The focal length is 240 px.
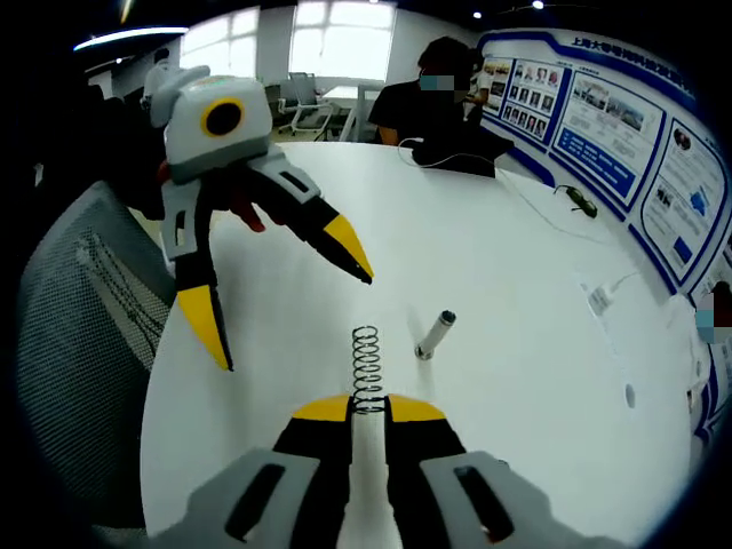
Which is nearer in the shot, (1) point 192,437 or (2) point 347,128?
(1) point 192,437

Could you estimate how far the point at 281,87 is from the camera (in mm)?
2707

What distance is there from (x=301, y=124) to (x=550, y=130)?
8.488ft

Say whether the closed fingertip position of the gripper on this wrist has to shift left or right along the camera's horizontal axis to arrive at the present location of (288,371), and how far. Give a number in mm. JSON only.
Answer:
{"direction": "left", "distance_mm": 69}

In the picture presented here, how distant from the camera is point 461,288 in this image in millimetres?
255

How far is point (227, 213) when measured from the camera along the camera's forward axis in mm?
297

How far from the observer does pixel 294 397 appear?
16.0 cm

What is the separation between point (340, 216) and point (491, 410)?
0.198 m

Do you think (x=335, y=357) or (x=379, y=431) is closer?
(x=379, y=431)

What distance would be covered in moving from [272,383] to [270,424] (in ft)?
0.110

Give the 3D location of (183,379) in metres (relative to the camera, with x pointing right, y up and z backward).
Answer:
(-0.160, -0.083, -0.147)

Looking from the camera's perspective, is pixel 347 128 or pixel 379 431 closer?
pixel 379 431

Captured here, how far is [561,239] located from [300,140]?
10.460 feet

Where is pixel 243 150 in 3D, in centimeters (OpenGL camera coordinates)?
(-8.8, 9.1, -13.1)

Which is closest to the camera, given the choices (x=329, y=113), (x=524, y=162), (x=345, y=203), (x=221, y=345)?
(x=221, y=345)

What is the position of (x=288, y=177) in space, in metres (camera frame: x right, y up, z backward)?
(-0.059, 0.075, -0.155)

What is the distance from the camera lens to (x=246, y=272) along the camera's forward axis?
23.2 cm

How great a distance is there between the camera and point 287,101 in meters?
2.844

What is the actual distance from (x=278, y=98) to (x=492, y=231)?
416.7 cm

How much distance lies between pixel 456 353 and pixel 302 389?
0.446 feet

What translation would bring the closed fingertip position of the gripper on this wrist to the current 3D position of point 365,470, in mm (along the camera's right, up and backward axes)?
(-8, -70, -5)

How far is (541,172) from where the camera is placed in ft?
6.607

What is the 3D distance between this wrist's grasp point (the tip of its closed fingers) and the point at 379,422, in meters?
0.052

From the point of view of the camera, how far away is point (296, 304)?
216 mm

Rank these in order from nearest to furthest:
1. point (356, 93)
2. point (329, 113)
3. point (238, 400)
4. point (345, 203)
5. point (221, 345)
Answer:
1. point (221, 345)
2. point (238, 400)
3. point (345, 203)
4. point (329, 113)
5. point (356, 93)

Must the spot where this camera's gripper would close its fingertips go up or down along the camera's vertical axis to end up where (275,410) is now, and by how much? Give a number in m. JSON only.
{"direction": "down", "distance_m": 0.033}

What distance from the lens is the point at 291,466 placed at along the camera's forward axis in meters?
0.048
